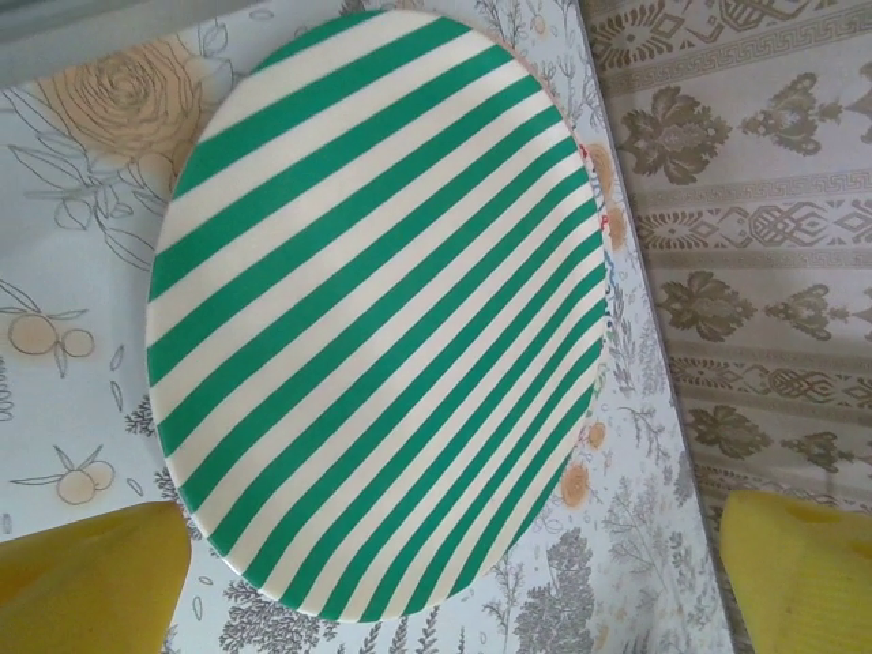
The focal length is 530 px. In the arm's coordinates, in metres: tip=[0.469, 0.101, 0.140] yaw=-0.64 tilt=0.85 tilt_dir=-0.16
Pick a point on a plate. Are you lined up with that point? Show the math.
Plate: at (376, 300)
Going straight down, the gripper lands at: (218, 419)
Offset right in the image ≈ 0.064 m
Offset up in the image ≈ 0.034 m
Image right, in the arm's axes = (cos(yaw), sin(yaw)) = (cos(-0.64), sin(-0.64)) = (0.802, -0.597)
Image up, in the arm's axes = (-sin(yaw), cos(yaw)) = (0.597, 0.802)
Move = offset right × image right + offset up × image up = 0.064 × (0.802, -0.597) + 0.034 × (0.597, 0.802) = (0.072, -0.011) m
Target = tip + move = (0.469, 0.101) + (0.072, -0.011) = (0.541, 0.090) m
Distance to move = √(0.072² + (-0.011)²) = 0.073 m
Lined up (within 0.02 m)? 0.073 ≥ 0.02, so no
